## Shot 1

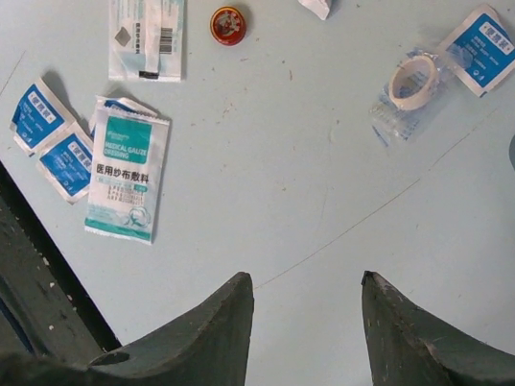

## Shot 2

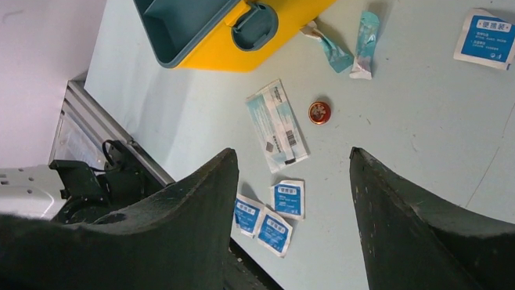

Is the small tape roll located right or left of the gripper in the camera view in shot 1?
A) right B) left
A)
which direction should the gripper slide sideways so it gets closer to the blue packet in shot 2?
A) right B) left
A)
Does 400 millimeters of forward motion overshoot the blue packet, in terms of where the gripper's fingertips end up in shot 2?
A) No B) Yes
B)
